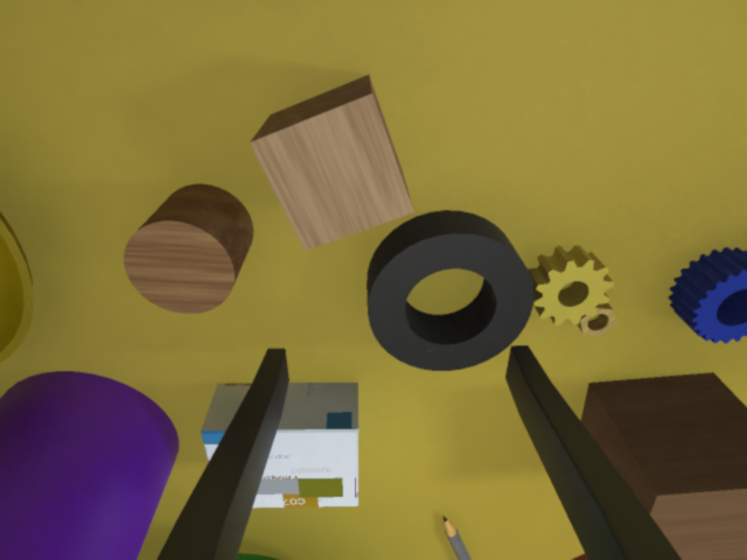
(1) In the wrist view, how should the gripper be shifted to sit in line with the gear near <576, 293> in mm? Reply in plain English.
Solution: The lateral and vertical move bringing the gripper in line with the gear near <576, 293> is 68 millimeters right and 23 millimeters up.
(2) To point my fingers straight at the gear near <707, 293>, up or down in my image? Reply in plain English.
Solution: Pointing the TCP at the gear near <707, 293> means moving it in the image up.
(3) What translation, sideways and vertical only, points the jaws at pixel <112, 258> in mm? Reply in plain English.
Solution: Aiming the tool tip at pixel <112, 258> without moving forward requires 104 millimeters left and 37 millimeters up.
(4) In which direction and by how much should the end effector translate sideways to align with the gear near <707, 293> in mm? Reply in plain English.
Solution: The off-center distance of the gear near <707, 293> from the gripper centerline is 110 millimeters right.
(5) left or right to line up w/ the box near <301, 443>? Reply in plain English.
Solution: To center on the box near <301, 443>, the arm must translate left.
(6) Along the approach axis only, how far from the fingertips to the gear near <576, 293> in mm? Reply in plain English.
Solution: The remaining forward travel before the fingers are even with the gear near <576, 293> is 13 millimeters.
